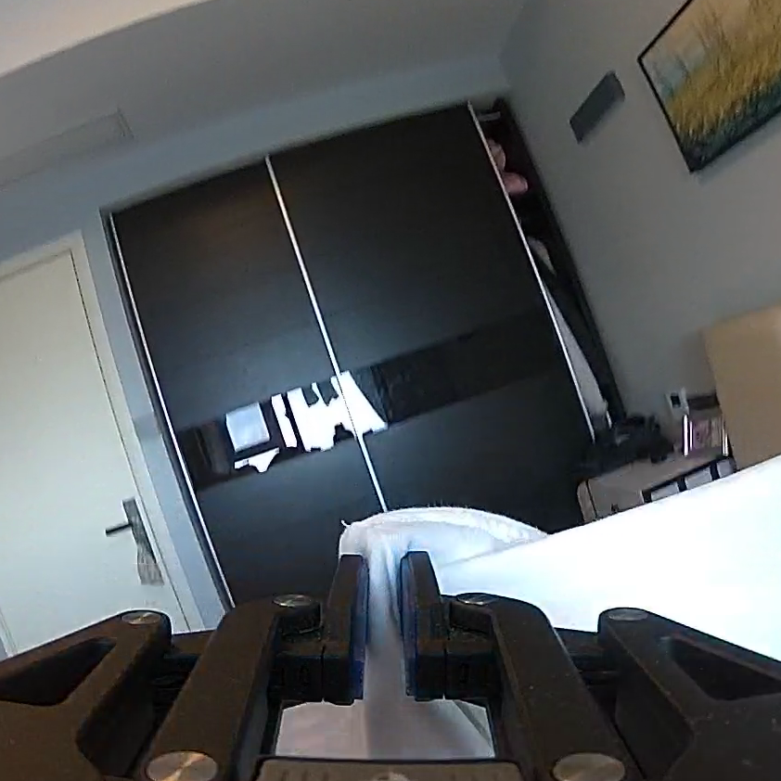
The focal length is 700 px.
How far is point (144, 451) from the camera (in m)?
2.22
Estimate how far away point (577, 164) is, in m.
2.22
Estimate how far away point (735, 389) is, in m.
1.64
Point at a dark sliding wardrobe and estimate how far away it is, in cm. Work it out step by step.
Pixel: (345, 330)
Edges: (170, 425), (543, 299)
Size in the image = √((543 − 170)² + (425 − 299)²) = 394 px
Real size ≈ 140.1 cm
Depth = focal length × real size / size in the image = 700 × 140.1 / 394 = 248.9 cm
